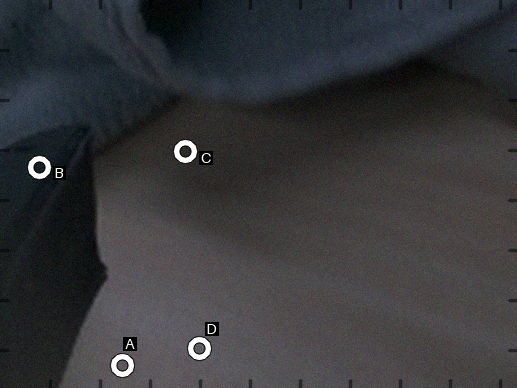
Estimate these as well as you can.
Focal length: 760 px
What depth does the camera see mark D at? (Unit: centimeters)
15.1 cm
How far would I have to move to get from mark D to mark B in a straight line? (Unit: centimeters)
7.1 cm
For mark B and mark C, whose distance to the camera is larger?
mark C
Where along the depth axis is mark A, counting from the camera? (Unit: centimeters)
15.2 cm
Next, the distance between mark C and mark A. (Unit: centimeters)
5.3 cm
